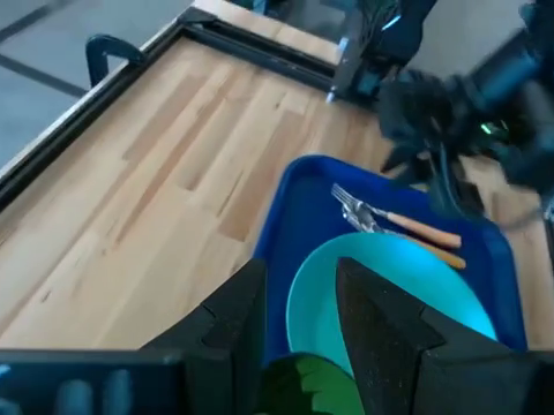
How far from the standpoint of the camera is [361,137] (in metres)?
0.668

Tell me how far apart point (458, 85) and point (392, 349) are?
342 mm

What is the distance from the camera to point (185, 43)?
71.5cm

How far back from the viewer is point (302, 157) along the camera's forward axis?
571 millimetres

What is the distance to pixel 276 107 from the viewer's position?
2.173 ft

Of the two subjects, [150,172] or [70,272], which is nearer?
[70,272]

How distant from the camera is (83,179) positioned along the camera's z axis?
486 mm

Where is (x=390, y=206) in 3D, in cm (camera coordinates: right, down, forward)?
(17.6, -0.1, 58.2)

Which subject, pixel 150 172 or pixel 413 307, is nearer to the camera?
pixel 413 307

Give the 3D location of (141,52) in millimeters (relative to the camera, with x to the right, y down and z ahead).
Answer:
(-224, -256, 613)

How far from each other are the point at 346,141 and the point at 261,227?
0.248 metres

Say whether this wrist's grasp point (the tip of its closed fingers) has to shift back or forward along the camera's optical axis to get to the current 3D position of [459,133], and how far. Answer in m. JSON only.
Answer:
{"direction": "forward", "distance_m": 0.238}

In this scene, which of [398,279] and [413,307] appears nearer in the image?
[413,307]

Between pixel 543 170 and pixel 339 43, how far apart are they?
2.112 ft

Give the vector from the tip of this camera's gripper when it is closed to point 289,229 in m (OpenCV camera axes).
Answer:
(0.008, 0.011, 0.403)

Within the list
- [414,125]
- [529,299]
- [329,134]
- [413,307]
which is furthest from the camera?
[329,134]

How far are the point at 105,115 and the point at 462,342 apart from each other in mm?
599

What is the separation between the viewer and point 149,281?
0.426 meters

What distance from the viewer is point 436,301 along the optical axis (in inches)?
19.16

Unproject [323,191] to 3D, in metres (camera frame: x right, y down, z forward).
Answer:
(0.070, -0.024, 0.569)

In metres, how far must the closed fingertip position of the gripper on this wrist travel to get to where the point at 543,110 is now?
0.258

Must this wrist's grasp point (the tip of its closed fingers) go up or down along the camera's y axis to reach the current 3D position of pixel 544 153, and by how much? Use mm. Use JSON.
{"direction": "up", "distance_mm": 58}

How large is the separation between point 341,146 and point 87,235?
0.414 m

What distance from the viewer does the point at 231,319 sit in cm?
6.8

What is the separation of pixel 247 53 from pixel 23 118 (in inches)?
56.20

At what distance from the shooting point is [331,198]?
0.564 m

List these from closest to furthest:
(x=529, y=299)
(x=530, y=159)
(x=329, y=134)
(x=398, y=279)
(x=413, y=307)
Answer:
(x=413, y=307), (x=530, y=159), (x=398, y=279), (x=529, y=299), (x=329, y=134)
